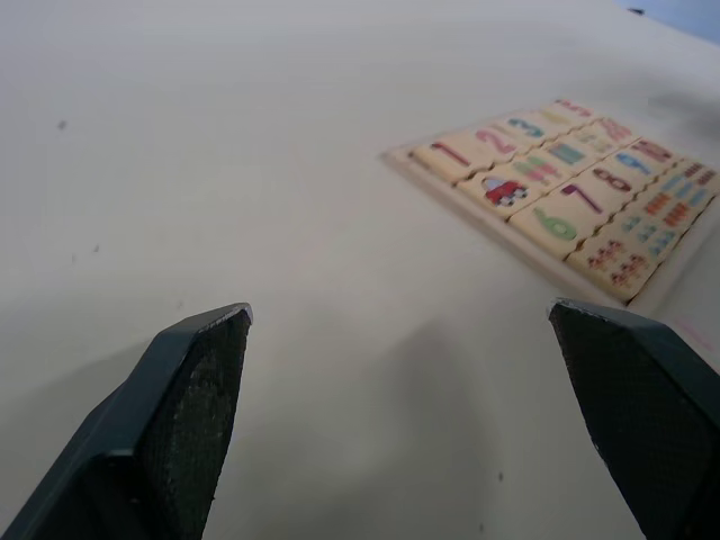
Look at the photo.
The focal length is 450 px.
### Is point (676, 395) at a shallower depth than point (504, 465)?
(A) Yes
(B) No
A

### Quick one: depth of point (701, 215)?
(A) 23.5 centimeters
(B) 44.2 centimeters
A

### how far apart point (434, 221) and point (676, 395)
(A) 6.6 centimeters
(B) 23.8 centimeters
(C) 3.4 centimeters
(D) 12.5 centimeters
D

